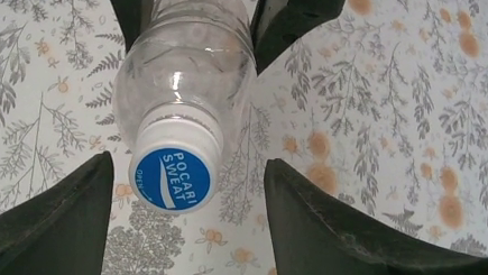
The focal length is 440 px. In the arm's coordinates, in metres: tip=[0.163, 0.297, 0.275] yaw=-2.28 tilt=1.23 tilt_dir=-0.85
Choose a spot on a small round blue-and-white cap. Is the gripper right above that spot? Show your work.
Small round blue-and-white cap: at (173, 177)
Where the gripper would land: (188, 168)
Gap right in the image ≈ -0.007 m
Gap up in the image ≈ -0.004 m
Image right, in the arm's axes = (cos(yaw), sin(yaw)) = (cos(-2.28), sin(-2.28)) = (-0.651, -0.759)
Image up, in the arm's axes = (-sin(yaw), cos(yaw)) = (0.759, -0.651)
Move = gap right × image right + gap up × image up = -0.007 × (-0.651, -0.759) + (-0.004) × (0.759, -0.651) = (0.002, 0.008) m
Goal = tip + move = (0.163, 0.297) + (0.002, 0.008) = (0.165, 0.305) m
Length of the move = √(0.002² + 0.008²) = 0.008 m
Lined up (within 0.02 m)? 0.008 < 0.02, so yes
